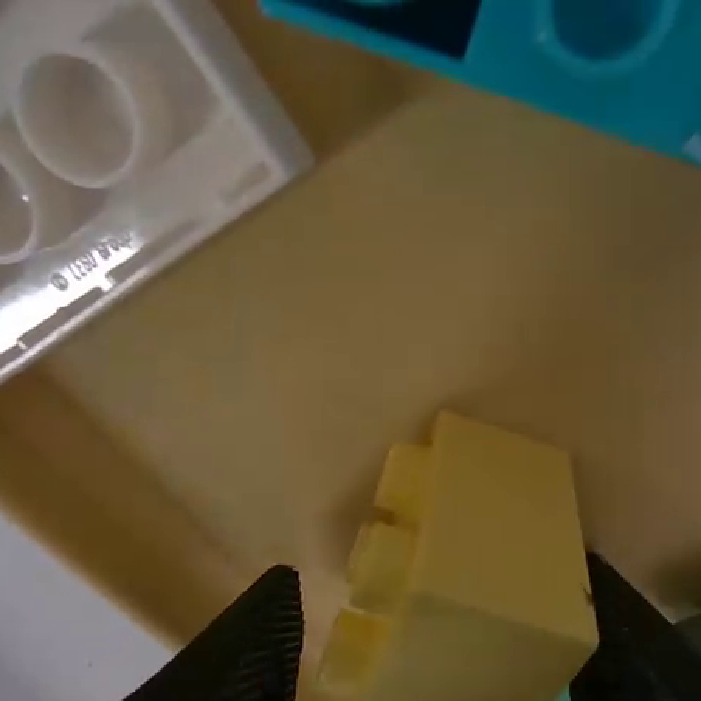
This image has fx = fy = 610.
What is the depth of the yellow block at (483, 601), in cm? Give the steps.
Real size ≈ 2.9 cm
Edges: (351, 564), (596, 634)
Size in pixels = √((596 − 351)² + (634 − 564)²) = 255 px
Depth = focal length × real size / size in pixels = 610 × 2.9 / 255 = 6.9 cm
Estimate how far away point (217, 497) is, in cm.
10.1
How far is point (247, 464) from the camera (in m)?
0.10
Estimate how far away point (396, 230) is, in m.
0.07
